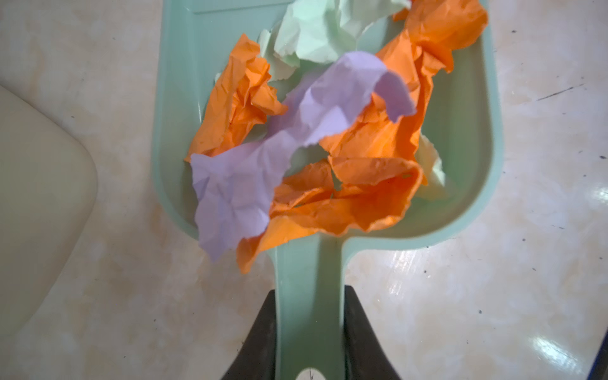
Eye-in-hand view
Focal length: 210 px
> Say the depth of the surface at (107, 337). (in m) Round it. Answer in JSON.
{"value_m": 0.18}
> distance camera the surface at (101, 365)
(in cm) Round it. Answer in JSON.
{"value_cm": 18}
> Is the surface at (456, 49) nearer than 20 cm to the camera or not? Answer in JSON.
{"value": true}
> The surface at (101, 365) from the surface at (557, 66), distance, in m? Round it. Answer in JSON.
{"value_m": 0.42}
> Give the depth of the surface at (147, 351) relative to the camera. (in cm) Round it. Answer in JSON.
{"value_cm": 17}
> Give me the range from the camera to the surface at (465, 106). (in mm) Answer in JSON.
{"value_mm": 90}
